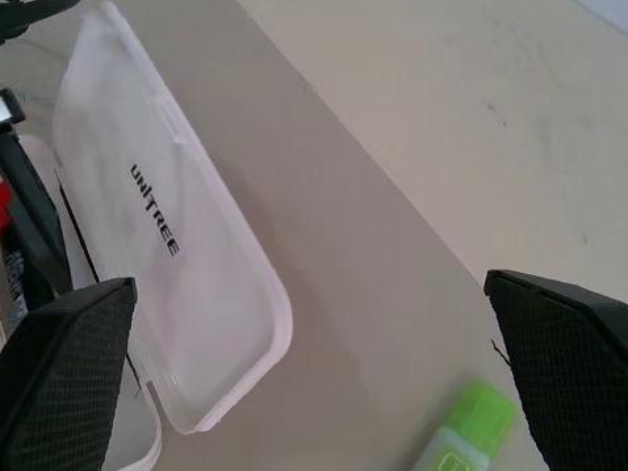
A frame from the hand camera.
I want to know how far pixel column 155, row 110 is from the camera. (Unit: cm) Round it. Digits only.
21
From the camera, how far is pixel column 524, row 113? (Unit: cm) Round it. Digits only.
41
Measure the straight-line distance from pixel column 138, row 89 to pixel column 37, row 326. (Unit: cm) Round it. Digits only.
17
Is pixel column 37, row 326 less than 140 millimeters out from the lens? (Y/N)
Y
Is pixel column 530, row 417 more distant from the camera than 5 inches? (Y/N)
N
